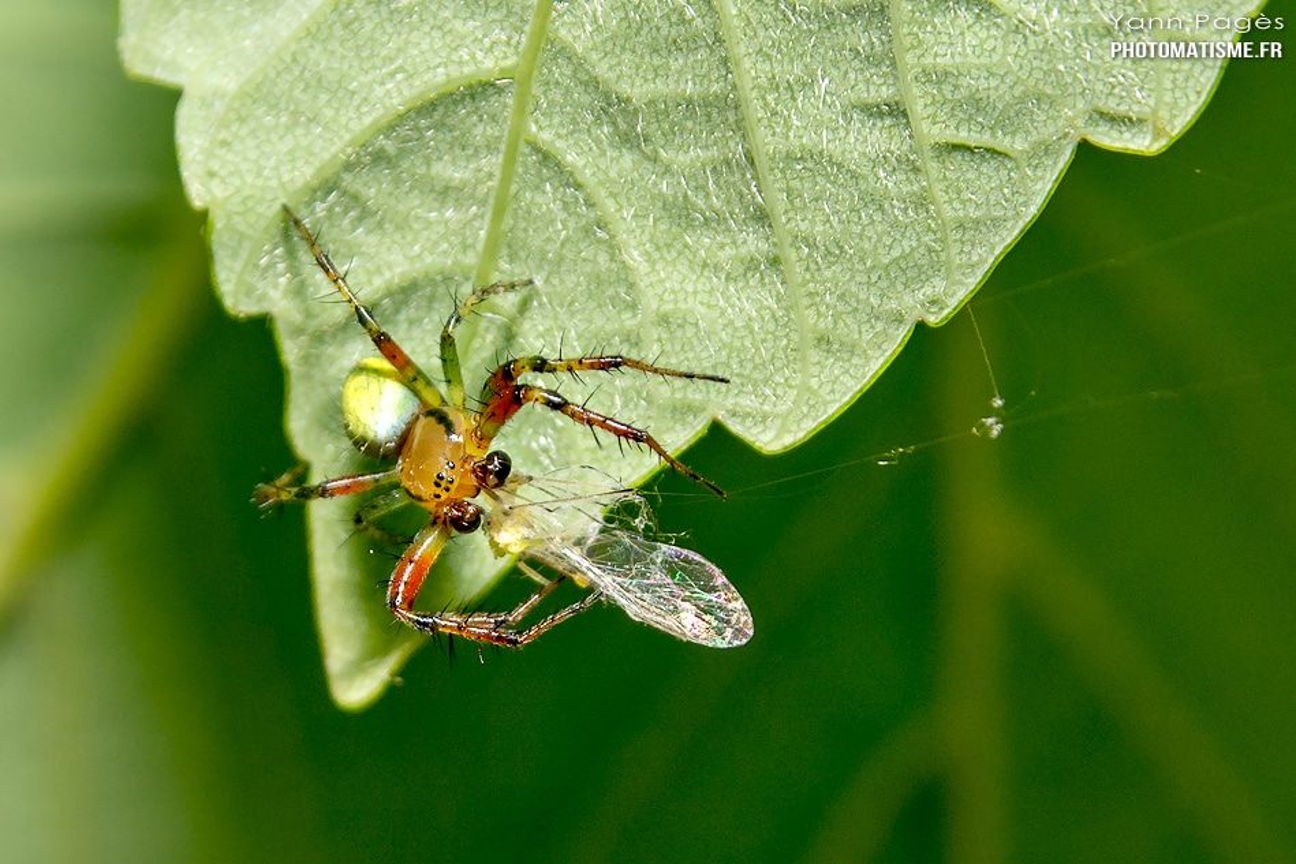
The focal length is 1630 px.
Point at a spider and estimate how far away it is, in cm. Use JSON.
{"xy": [507, 496], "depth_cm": 3.9}
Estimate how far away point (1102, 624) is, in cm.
4.4
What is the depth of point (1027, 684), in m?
0.044
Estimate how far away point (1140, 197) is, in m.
0.042
